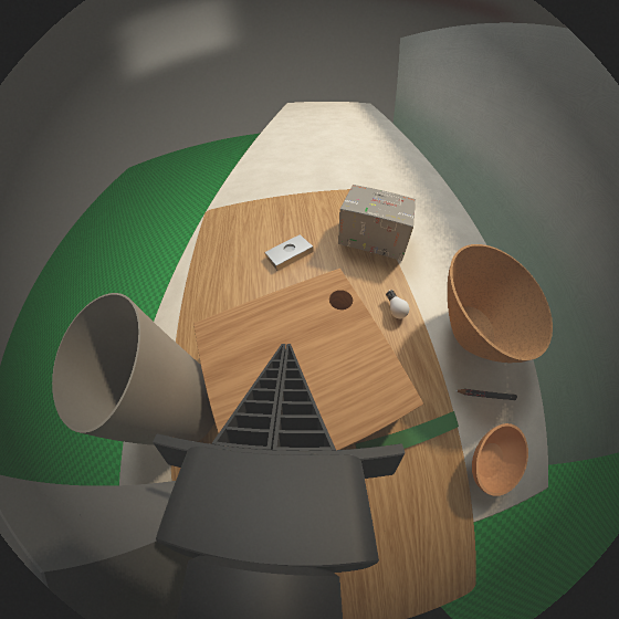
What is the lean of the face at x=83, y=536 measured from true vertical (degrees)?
0°
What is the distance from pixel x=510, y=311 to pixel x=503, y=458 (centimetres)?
18.9 cm
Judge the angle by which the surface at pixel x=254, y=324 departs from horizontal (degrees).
0°
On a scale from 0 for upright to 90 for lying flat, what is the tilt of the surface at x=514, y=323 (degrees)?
30°
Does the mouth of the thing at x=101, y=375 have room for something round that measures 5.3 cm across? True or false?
true
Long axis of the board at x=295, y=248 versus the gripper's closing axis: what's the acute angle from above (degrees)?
35°
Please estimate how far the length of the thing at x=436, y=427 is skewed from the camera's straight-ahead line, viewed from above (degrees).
84°
